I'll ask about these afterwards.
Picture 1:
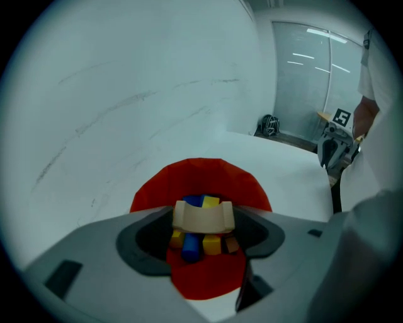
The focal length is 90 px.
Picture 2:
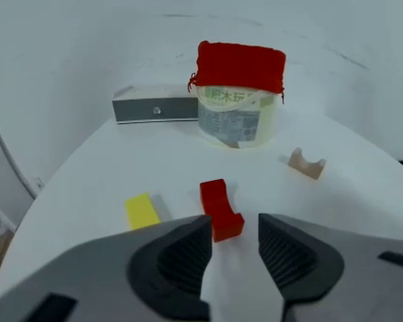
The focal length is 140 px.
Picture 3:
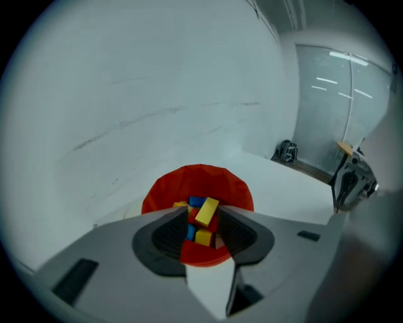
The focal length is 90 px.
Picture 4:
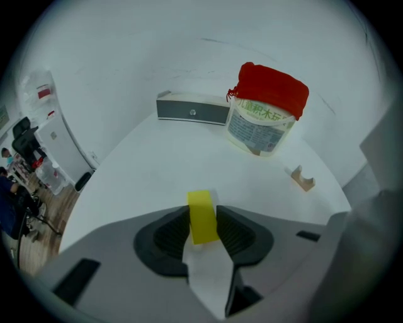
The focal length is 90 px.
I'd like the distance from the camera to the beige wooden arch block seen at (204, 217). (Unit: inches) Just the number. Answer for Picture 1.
3.5

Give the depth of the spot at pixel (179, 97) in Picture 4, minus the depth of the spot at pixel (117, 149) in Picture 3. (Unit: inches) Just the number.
3.6

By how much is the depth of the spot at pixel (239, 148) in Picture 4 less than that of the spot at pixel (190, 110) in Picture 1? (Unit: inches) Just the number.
3.1

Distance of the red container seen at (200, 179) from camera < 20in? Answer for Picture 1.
Yep

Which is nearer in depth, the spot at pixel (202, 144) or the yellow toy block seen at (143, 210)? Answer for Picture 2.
yellow toy block seen at (143, 210)

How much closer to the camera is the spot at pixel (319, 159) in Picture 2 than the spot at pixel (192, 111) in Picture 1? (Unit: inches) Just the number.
3.5

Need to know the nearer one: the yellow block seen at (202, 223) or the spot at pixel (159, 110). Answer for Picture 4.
yellow block seen at (202, 223)

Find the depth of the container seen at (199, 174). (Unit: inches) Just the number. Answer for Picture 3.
8.6

